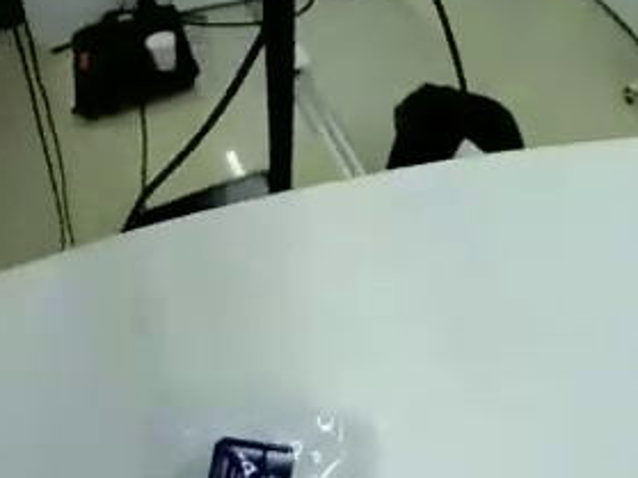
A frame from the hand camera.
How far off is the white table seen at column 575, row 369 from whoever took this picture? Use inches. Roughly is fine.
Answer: 7
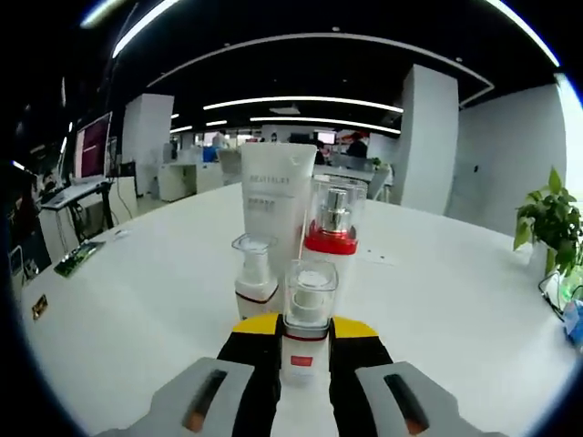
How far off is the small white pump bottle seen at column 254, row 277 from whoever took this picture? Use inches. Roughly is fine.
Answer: 5
